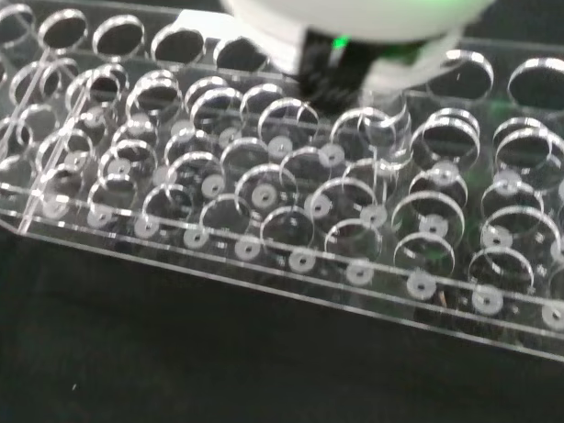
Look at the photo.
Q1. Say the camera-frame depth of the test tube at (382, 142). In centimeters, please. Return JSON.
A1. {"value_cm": 23.3}

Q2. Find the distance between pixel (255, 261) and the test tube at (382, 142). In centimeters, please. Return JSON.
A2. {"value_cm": 7.2}

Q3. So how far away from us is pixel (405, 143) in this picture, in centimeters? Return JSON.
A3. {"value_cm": 23.0}

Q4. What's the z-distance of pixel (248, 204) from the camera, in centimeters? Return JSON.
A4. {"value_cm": 23.5}

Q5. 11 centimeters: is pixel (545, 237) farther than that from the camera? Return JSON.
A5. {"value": true}

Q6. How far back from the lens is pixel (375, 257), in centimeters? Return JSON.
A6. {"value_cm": 21.7}

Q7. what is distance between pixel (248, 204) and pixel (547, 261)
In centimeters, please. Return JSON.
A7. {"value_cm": 11.6}

